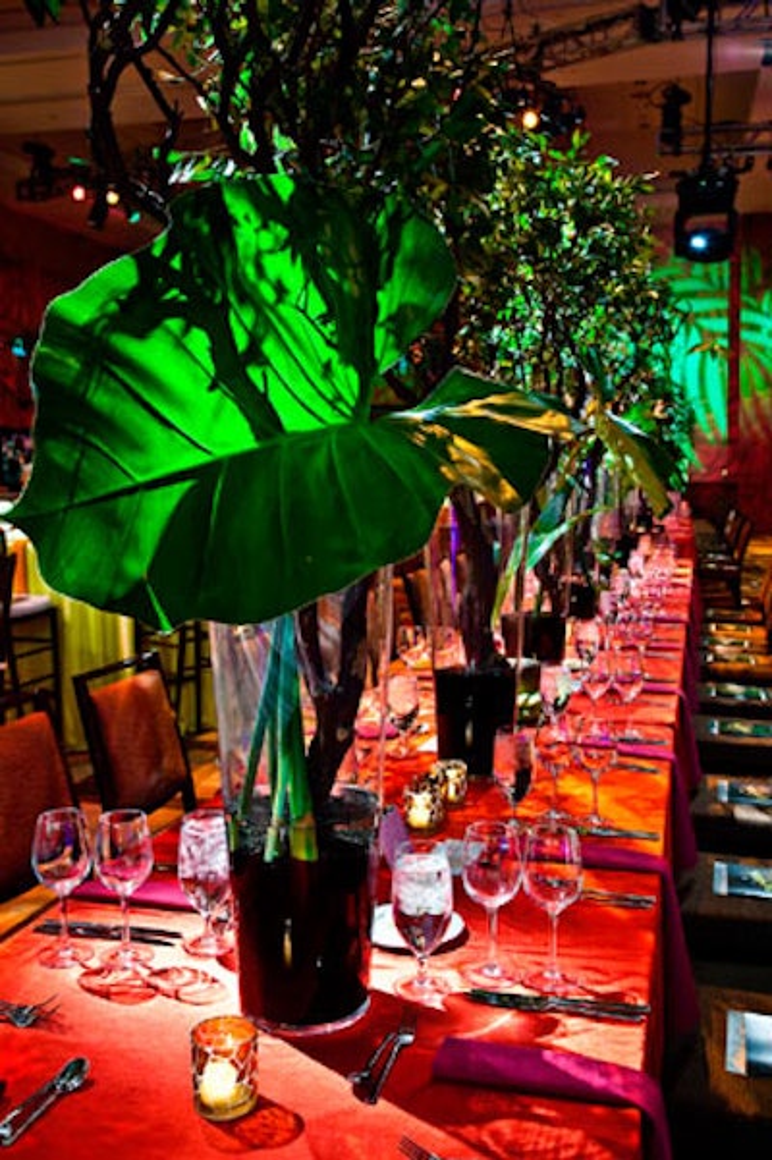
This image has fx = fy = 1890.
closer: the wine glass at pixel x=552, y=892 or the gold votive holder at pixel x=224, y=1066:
gold votive holder
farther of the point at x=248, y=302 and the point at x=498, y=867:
point at x=498, y=867
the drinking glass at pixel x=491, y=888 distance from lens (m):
2.28
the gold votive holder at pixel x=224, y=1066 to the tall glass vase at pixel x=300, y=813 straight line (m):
0.28
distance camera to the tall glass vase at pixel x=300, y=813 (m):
2.08
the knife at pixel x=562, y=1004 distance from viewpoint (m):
2.19
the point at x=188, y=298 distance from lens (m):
1.93
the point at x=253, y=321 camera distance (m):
1.98
